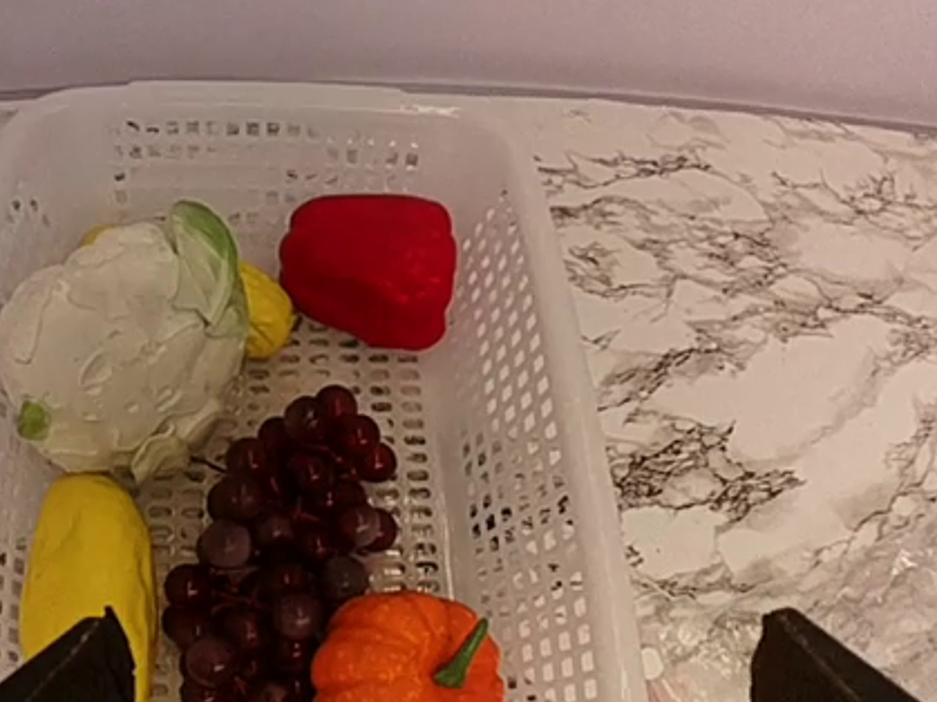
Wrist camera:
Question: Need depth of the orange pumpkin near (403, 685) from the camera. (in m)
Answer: roughly 0.25 m

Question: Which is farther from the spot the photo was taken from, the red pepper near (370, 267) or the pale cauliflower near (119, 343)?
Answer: the red pepper

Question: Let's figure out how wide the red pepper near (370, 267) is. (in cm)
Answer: roughly 9 cm

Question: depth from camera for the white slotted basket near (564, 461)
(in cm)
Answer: roughly 28 cm

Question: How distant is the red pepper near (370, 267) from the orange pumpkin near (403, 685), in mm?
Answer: roughly 193 mm

